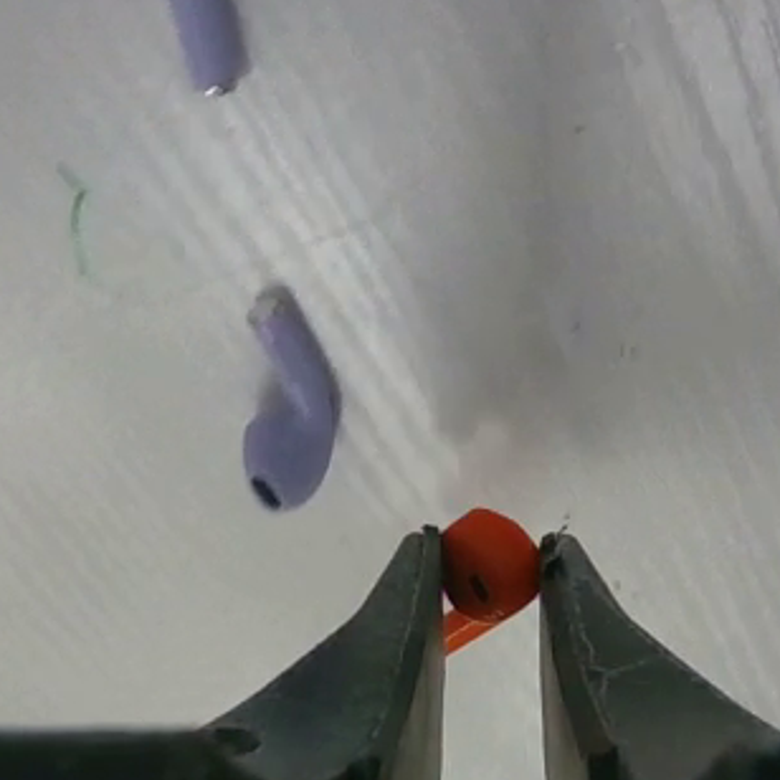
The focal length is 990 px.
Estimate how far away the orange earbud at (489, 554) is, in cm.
14.4
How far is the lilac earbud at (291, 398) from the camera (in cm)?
15.1
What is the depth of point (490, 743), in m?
0.205
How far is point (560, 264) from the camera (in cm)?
14.6
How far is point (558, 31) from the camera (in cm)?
12.8
